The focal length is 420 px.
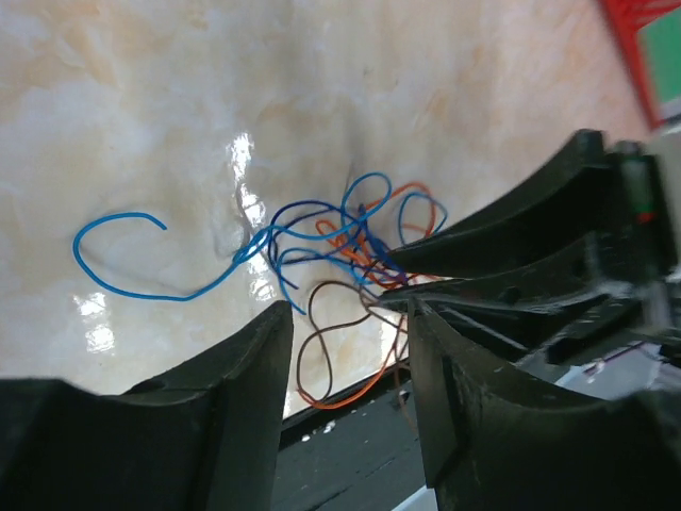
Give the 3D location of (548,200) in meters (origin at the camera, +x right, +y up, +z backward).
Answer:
(0.083, 0.023, -0.169)

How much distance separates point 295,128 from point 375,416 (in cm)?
21.1

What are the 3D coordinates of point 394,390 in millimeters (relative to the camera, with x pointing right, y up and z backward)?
(36, -100, -311)

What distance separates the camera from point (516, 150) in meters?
0.328

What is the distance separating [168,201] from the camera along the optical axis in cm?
18.2

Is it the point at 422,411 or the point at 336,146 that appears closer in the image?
the point at 422,411

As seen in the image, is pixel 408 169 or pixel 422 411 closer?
pixel 422 411

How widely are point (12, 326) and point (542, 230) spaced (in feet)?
0.724

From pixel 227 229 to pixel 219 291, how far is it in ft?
0.103

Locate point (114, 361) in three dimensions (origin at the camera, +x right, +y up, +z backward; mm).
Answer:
(-104, -47, -185)

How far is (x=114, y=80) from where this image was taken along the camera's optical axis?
158 mm

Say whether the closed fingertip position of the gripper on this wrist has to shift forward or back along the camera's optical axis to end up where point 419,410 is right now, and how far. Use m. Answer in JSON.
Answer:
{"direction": "back", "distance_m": 0.030}

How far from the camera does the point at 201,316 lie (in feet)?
0.673

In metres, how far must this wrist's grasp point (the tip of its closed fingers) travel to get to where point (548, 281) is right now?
0.078

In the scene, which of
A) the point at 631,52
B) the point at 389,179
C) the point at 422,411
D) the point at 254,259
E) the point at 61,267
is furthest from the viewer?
the point at 631,52

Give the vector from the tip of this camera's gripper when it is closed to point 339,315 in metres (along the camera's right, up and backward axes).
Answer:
(-0.005, -0.018, -0.112)

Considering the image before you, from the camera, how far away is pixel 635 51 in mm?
368

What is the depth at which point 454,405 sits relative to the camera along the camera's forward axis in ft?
0.261

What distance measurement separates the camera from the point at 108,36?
15.3 centimetres

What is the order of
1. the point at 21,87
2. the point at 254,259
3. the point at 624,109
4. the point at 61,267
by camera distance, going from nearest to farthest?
the point at 21,87 → the point at 61,267 → the point at 254,259 → the point at 624,109

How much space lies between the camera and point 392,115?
0.799 ft

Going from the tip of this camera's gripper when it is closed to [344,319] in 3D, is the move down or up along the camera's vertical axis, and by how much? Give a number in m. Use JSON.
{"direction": "down", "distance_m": 0.021}

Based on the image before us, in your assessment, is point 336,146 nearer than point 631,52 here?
Yes

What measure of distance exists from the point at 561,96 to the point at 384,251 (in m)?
0.219

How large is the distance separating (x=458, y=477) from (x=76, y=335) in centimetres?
16.5

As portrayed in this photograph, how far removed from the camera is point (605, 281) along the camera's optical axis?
0.137 m

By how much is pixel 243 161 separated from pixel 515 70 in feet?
0.724
